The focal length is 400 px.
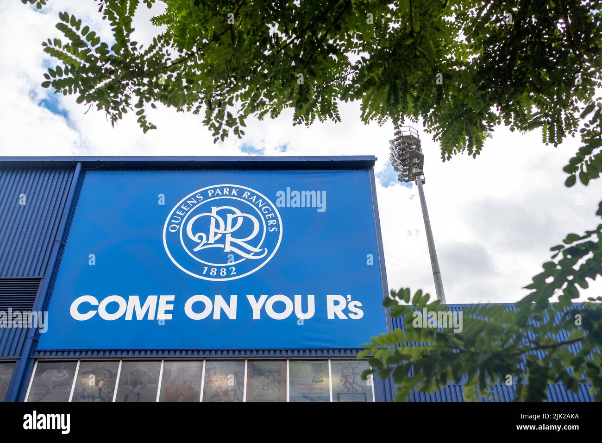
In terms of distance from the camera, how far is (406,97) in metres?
3.70

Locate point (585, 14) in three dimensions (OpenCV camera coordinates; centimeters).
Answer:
(232, -169, 330)

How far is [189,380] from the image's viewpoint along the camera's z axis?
11.9 metres

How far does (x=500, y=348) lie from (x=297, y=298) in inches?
458

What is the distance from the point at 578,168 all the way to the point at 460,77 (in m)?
1.29

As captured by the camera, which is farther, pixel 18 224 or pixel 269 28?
pixel 18 224

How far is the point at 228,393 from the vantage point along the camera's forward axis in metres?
11.9

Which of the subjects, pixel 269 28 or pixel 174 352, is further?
pixel 174 352

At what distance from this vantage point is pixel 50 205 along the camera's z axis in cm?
1502

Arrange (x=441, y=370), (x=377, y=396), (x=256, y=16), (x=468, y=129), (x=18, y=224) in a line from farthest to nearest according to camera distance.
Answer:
(x=18, y=224)
(x=377, y=396)
(x=468, y=129)
(x=256, y=16)
(x=441, y=370)

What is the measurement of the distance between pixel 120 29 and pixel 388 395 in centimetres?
1172

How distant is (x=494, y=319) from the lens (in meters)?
1.87

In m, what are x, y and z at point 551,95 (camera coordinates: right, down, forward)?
(2.30, -1.16, 3.71)

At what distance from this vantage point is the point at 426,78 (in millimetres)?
3410

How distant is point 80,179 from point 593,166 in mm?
16904

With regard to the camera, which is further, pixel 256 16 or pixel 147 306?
pixel 147 306

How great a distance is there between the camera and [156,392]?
11734 mm

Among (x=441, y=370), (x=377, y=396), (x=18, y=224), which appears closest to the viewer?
(x=441, y=370)

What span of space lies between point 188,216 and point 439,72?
41.1ft

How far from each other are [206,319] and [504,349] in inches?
468

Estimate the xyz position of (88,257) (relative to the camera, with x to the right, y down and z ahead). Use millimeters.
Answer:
(-7280, 1246, 13852)

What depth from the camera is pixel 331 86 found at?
13.4ft

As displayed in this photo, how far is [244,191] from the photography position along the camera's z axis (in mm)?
15289
